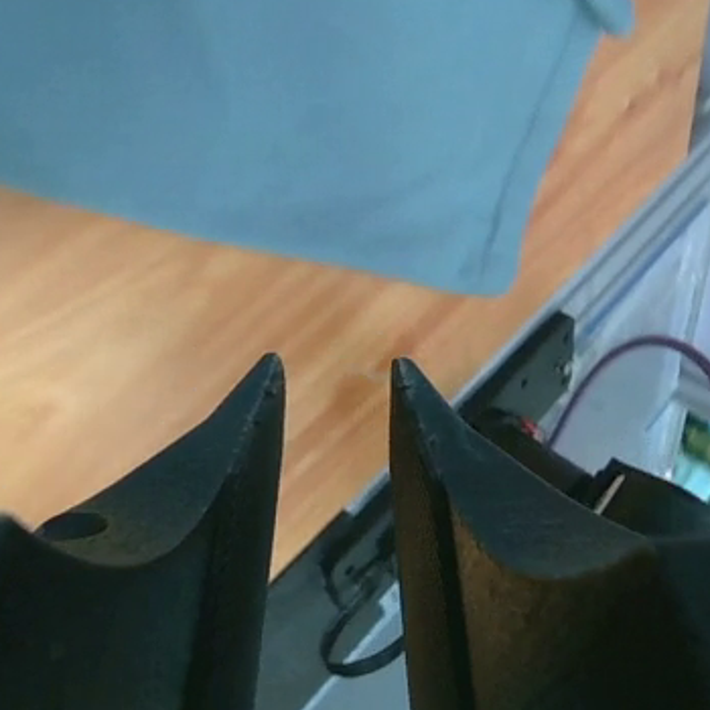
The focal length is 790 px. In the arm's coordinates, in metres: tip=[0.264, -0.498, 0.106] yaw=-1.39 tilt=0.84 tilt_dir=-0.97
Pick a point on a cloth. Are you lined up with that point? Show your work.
Cloth: pixel (278, 13)
Going straight down, the gripper lands at: (86, 217)
Error right in the picture ≈ 0.064 m
Error up in the picture ≈ 0.041 m
Picture right, in the arm's axes = (cos(yaw), sin(yaw)) = (cos(-1.39), sin(-1.39)) = (0.180, -0.984)
Picture up, in the arm's axes = (-sin(yaw), cos(yaw)) = (0.984, 0.180)
Move = error right × picture right + error up × picture up = 0.064 × (0.180, -0.984) + 0.041 × (0.984, 0.180) = (0.052, -0.056) m
New position = tip + move = (0.264, -0.498) + (0.052, -0.056) = (0.316, -0.554) m
Distance to move = √(0.052² + (-0.056)²) = 0.076 m
Lined up (within 0.02 m)? 0.076 ≥ 0.02, so no
